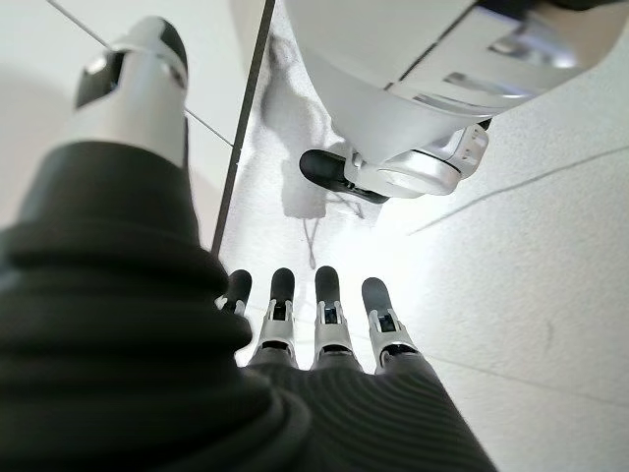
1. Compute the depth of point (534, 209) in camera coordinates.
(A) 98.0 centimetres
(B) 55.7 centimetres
B
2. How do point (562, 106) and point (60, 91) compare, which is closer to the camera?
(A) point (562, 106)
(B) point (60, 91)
B
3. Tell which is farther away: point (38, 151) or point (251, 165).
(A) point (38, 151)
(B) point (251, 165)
B
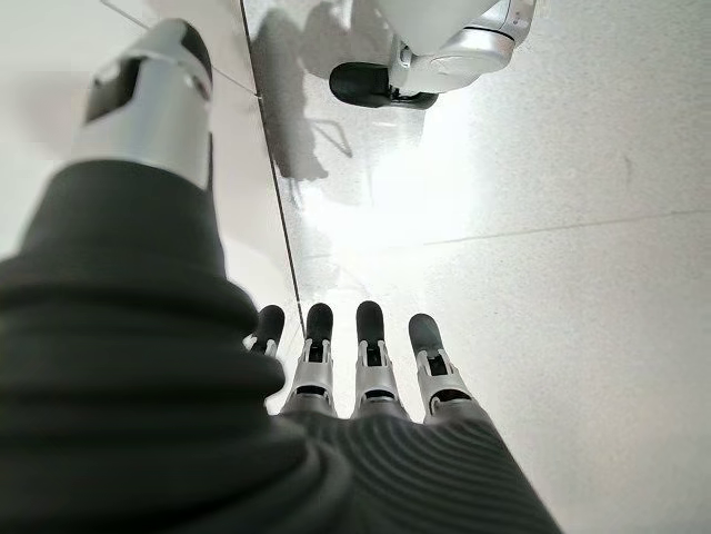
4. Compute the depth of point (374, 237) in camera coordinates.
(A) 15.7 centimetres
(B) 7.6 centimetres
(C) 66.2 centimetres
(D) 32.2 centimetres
C
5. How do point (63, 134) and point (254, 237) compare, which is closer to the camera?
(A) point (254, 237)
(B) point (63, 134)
B
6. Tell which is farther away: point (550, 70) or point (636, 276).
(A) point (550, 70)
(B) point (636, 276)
B
